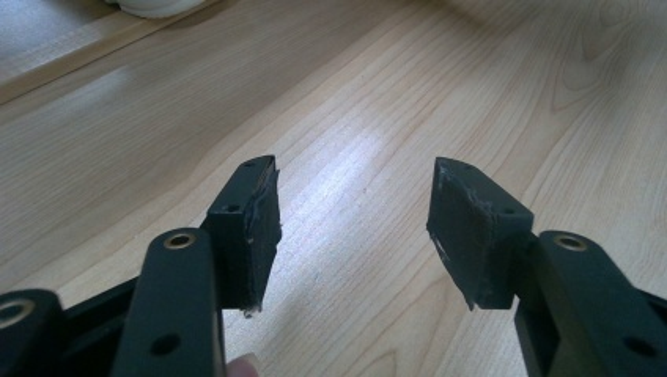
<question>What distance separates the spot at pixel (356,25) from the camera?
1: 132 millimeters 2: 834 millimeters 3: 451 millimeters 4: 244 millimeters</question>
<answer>4: 244 millimeters</answer>
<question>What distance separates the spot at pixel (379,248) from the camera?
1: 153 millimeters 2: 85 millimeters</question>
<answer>1: 153 millimeters</answer>
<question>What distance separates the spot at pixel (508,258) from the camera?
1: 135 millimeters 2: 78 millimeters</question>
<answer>2: 78 millimeters</answer>
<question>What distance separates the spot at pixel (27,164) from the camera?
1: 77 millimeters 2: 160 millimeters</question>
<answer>2: 160 millimeters</answer>
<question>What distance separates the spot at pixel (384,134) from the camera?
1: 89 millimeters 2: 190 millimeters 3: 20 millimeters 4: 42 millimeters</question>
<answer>2: 190 millimeters</answer>
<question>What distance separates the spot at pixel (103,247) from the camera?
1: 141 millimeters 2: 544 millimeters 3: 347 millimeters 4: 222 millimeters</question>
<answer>1: 141 millimeters</answer>
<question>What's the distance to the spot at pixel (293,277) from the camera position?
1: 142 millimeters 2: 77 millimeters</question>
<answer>1: 142 millimeters</answer>
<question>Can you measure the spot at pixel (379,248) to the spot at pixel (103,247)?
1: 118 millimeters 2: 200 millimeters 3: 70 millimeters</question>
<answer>1: 118 millimeters</answer>
